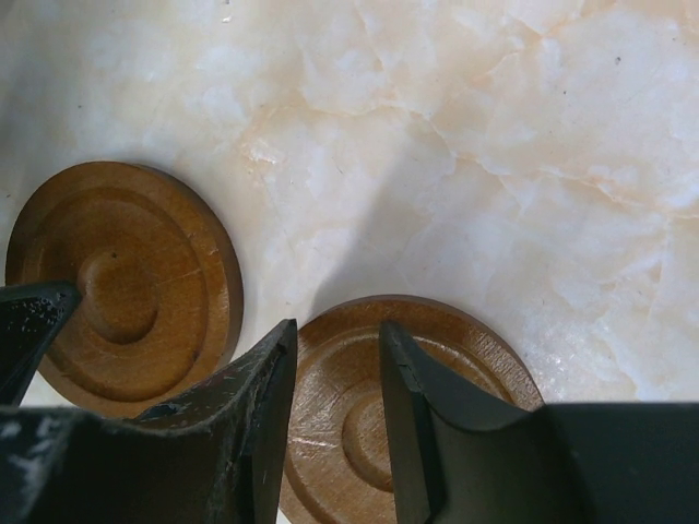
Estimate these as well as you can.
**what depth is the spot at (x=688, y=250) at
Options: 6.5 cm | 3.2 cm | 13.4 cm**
13.4 cm

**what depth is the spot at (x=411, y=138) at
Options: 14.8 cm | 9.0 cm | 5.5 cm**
14.8 cm

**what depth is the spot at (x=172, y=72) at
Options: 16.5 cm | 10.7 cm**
16.5 cm

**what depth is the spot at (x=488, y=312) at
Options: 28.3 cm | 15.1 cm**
15.1 cm

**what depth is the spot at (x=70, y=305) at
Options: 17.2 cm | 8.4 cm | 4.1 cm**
17.2 cm

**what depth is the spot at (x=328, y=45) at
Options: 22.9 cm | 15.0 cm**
15.0 cm

